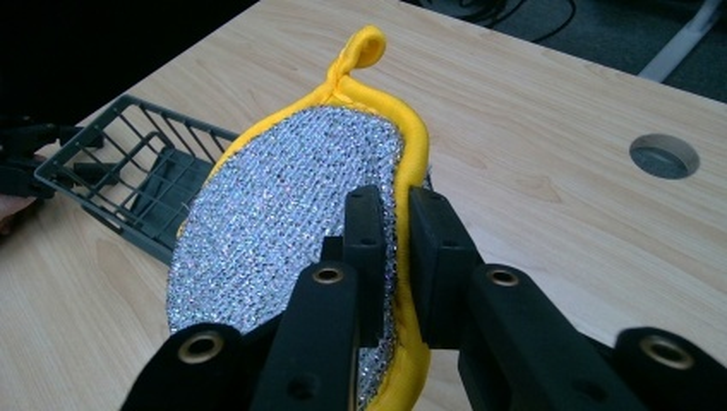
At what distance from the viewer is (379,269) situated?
0.254 feet

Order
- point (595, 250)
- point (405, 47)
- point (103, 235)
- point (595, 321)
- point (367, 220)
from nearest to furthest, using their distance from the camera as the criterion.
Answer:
point (367, 220) → point (595, 321) → point (595, 250) → point (103, 235) → point (405, 47)

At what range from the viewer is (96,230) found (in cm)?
36.6

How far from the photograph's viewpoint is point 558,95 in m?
0.366

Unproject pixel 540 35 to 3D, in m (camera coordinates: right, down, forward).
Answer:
(0.671, -0.642, 1.396)

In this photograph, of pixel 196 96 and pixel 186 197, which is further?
pixel 196 96

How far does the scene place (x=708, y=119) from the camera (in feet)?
1.060

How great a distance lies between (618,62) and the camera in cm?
125.8

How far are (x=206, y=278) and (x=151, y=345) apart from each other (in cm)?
22.3

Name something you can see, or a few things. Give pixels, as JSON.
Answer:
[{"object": "basket", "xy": [138, 163]}]

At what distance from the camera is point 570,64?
38.6 centimetres

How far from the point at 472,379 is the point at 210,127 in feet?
0.880

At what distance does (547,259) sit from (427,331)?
0.762 ft

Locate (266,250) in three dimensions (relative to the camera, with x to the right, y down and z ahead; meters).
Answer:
(-0.030, 0.014, 0.117)

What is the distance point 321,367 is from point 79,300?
37.2 centimetres

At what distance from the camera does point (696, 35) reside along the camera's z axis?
48.38 inches

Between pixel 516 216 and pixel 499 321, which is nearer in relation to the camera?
pixel 499 321

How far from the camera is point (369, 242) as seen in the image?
0.258 feet
